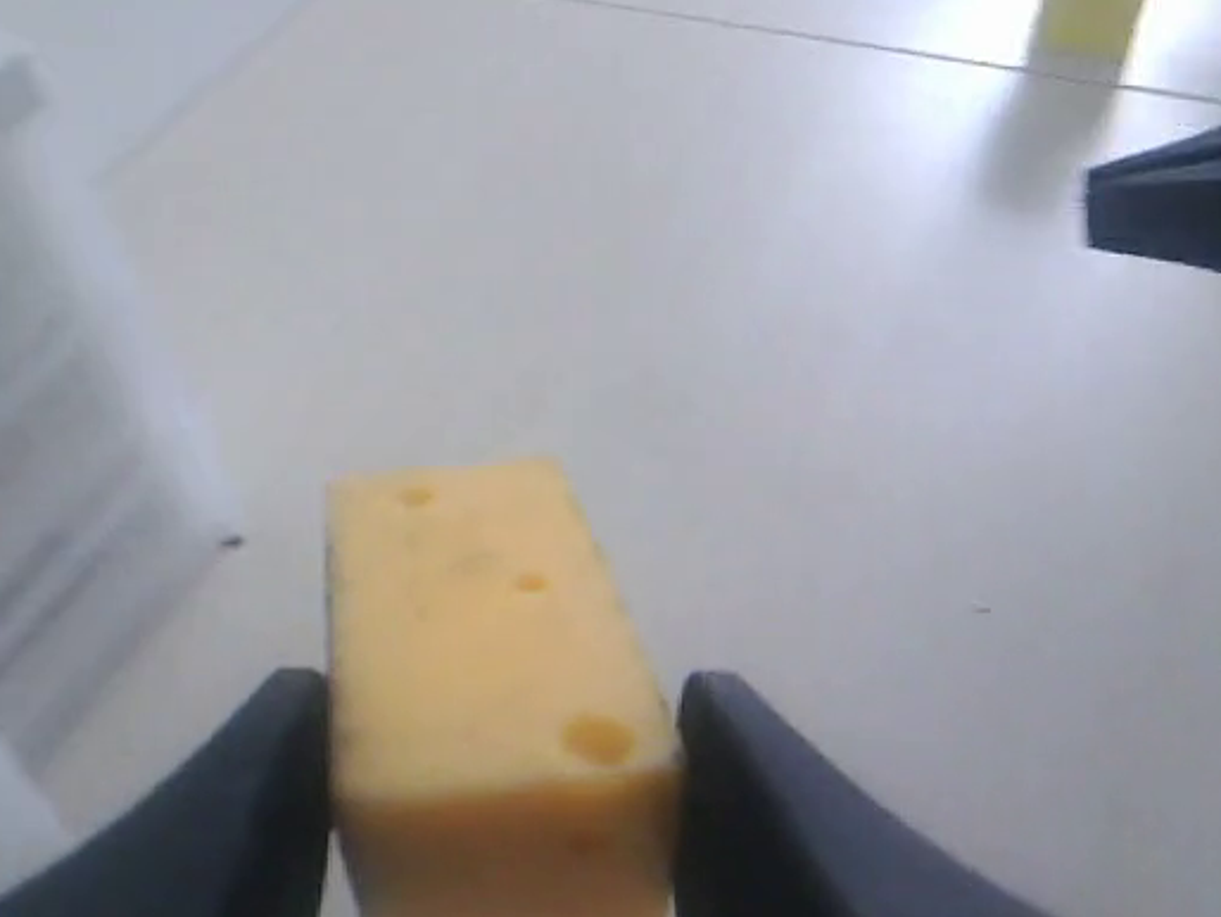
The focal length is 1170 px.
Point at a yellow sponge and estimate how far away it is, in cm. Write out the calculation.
Location: (495, 682)
Edges: (330, 747), (671, 718)
Size in pixels = sqrt((671 - 330)**2 + (747 - 718)**2) = 342 px
Physical size ~ 3.2 cm
Distance = focal length * physical size / size in pixels = 1170 * 3.2 / 342 = 10.9 cm
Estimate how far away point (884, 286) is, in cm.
60.0
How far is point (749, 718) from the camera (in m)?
0.107
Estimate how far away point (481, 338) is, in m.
0.609
